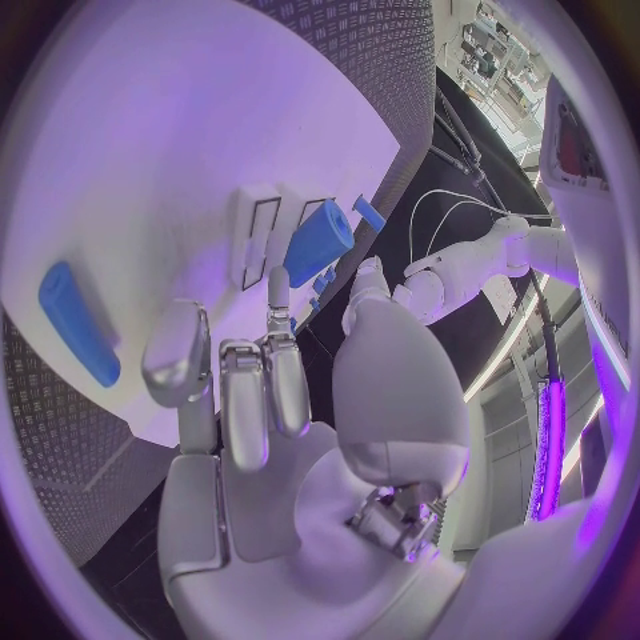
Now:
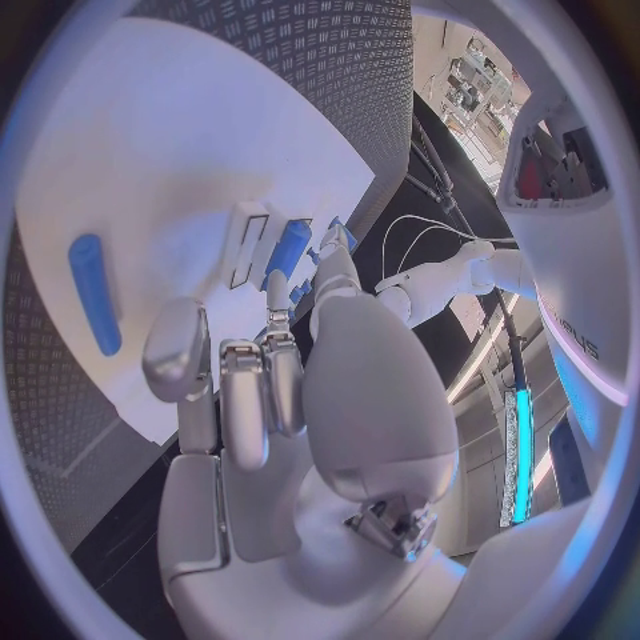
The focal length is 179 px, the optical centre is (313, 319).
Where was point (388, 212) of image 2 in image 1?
[414, 187]
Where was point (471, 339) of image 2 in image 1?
[502, 321]
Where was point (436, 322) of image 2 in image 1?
[469, 306]
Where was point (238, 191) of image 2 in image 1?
[238, 172]
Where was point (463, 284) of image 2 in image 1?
[498, 266]
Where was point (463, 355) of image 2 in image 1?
[494, 339]
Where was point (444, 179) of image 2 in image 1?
[471, 149]
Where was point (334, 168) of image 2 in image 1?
[356, 138]
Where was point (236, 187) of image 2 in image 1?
[236, 168]
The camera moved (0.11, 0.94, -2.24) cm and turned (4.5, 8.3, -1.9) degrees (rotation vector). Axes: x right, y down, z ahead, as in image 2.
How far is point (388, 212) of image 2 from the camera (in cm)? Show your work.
Match in image 1: (414, 187)
Lens distortion: too large to triangulate
Depth by eye ~ 68.5 cm
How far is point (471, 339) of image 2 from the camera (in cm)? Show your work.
Match in image 1: (502, 321)
Lens distortion: too large to triangulate
Depth by eye ~ 93.4 cm
